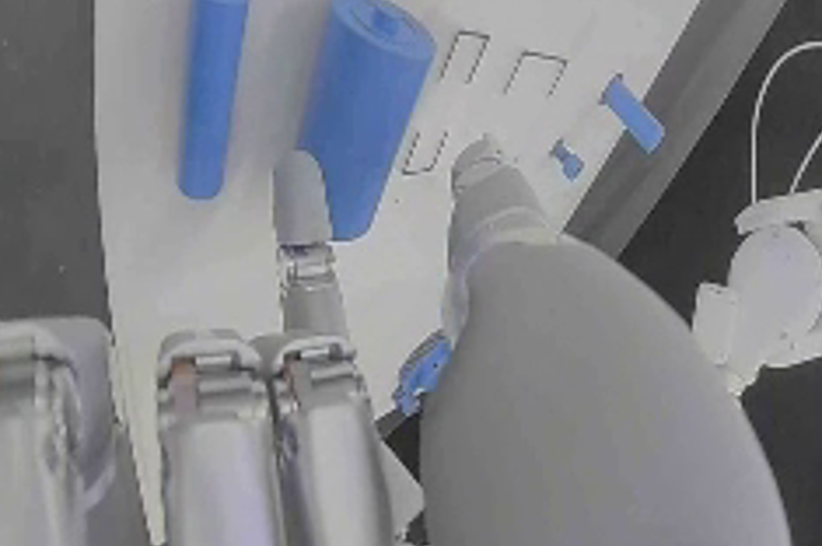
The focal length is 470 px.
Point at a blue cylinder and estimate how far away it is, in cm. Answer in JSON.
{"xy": [369, 68], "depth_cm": 12.3}
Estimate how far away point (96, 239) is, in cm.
13.2
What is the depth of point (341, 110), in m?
0.131
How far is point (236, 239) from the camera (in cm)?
16.9
